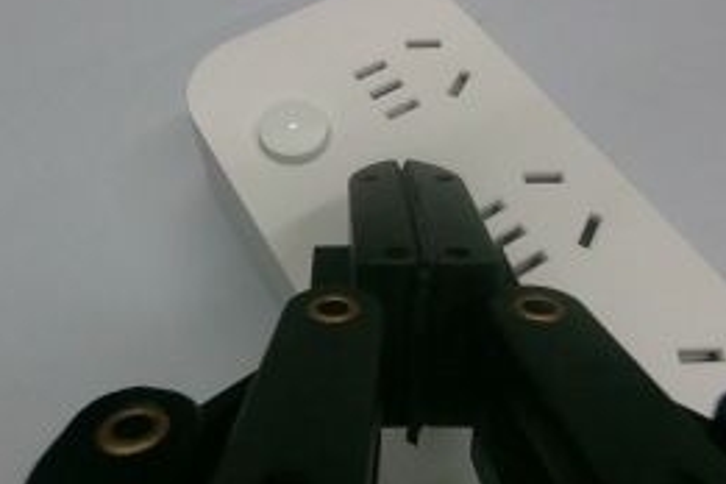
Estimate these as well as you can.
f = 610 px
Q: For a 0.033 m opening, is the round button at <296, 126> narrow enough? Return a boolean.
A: true
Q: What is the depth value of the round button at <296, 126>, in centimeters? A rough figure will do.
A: 12 cm
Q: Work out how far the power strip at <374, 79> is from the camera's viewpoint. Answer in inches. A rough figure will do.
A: 5 in
